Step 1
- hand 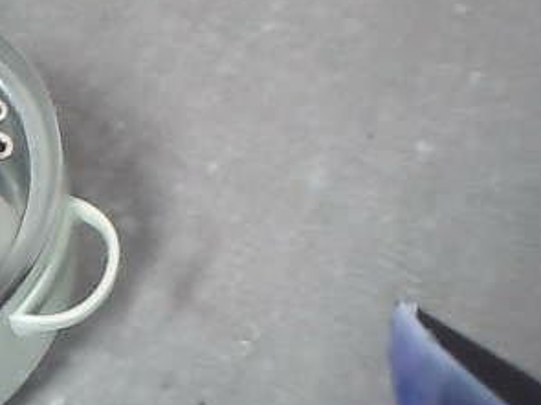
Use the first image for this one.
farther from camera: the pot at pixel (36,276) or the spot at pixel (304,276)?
The spot at pixel (304,276) is further away.
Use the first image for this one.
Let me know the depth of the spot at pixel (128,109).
Maybe 59 centimeters.
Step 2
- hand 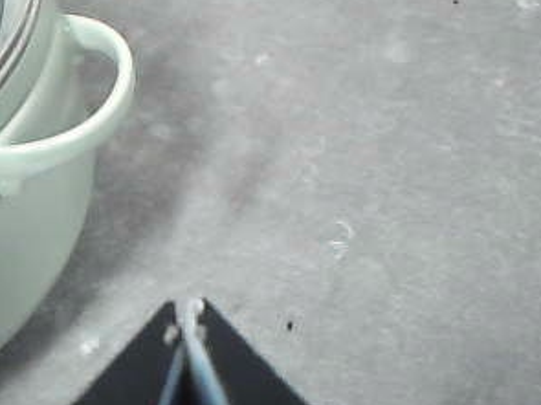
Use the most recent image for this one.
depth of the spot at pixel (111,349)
Approximately 35 centimeters.
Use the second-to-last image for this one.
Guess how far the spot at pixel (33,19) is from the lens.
The camera is 61 centimeters from the spot at pixel (33,19).
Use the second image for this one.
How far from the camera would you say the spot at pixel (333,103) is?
Maybe 44 centimeters.
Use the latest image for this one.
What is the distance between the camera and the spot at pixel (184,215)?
I'd say 39 centimeters.
